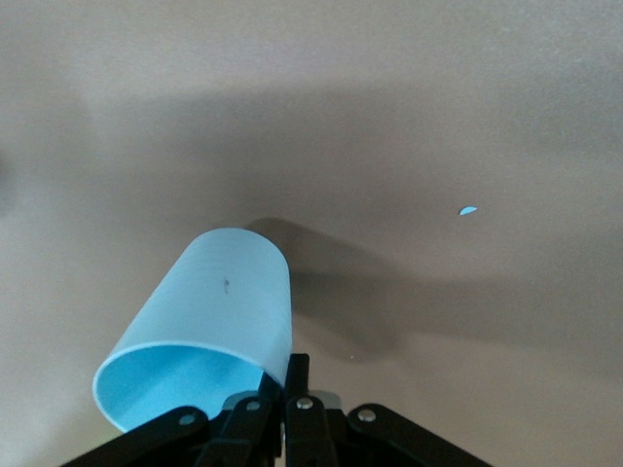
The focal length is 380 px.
Give me the range from the camera to the cup at (x=209, y=326).
Answer:
13.3 centimeters
Need the farther of the surface at (x=160, y=218) and the surface at (x=404, y=140) from the camera.
Answer:
the surface at (x=160, y=218)
What is the depth value of the surface at (x=591, y=205)?
Answer:
16.4 centimeters
